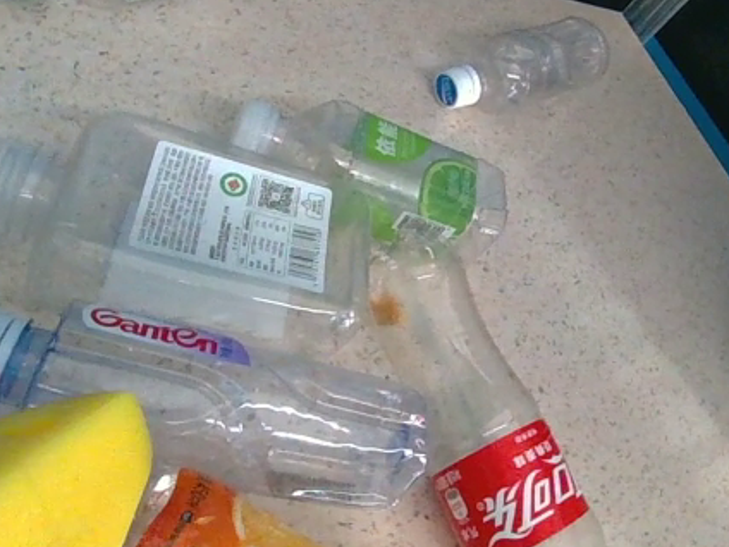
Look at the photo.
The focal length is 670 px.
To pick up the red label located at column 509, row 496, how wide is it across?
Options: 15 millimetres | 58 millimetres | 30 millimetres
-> 58 millimetres
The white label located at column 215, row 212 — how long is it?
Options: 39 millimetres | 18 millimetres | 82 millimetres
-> 82 millimetres
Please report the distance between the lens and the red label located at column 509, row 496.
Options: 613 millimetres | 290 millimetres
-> 290 millimetres
